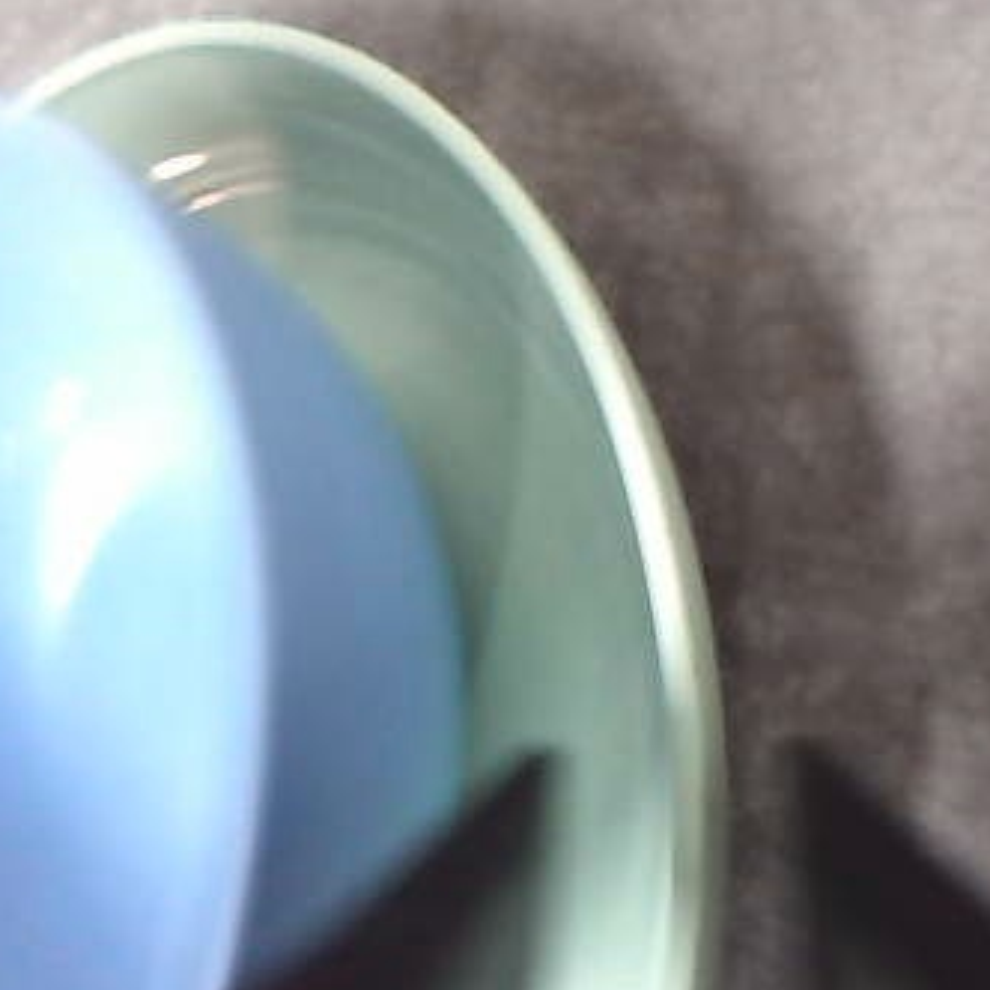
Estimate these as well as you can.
In the approach direction, what's the distance between the fingertips and the bowl at x=272, y=132?
3.4 inches.
Does the hand's line of travel pass the bowl at x=272, y=132 at a distance of 2 inches or less? Reply YES or NO.
NO.
